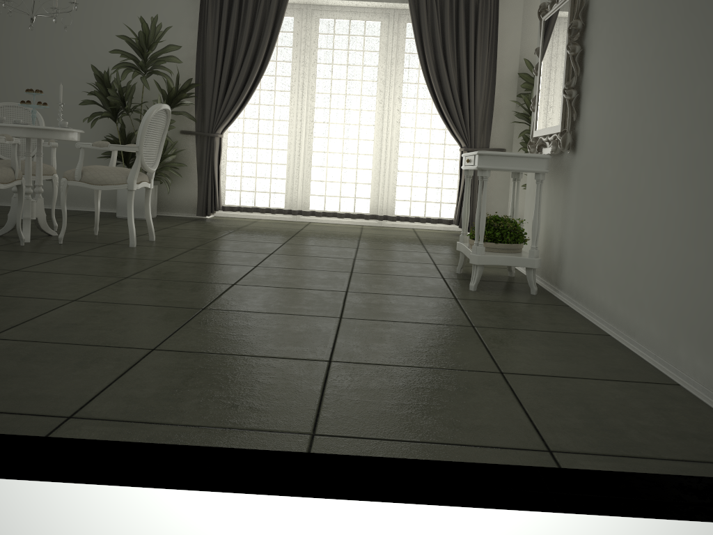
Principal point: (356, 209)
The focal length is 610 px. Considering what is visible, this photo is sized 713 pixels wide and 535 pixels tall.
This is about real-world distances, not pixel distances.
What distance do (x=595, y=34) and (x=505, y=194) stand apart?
377cm

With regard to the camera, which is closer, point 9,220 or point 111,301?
point 111,301

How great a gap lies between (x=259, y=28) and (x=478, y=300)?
446 centimetres

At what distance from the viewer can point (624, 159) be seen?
2.73 m

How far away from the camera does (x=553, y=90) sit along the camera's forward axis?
3.69 metres

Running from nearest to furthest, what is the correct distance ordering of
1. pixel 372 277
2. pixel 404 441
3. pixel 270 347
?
1. pixel 404 441
2. pixel 270 347
3. pixel 372 277

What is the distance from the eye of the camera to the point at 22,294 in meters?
2.82

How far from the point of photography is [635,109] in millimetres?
2648

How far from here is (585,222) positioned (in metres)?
3.19

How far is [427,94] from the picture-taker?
6.80 metres

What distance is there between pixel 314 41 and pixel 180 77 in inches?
61.5

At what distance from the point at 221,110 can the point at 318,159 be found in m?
1.18

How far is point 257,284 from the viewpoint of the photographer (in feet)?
11.0

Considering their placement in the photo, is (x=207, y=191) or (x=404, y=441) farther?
(x=207, y=191)

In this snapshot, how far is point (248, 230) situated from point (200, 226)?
1.79ft

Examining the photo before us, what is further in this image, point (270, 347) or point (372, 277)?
point (372, 277)

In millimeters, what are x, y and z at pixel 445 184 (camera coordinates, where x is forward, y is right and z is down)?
(6864, 991, -280)

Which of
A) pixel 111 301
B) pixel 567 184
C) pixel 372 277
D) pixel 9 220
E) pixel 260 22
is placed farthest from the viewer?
pixel 260 22

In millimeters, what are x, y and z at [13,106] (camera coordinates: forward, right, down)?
(5378, -3000, -896)

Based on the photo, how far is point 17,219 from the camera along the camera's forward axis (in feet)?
13.7

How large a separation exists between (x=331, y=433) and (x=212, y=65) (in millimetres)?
5716

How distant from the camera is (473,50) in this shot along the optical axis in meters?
6.52

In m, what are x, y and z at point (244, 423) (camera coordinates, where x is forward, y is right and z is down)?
(1.57, -0.29, 0.55)
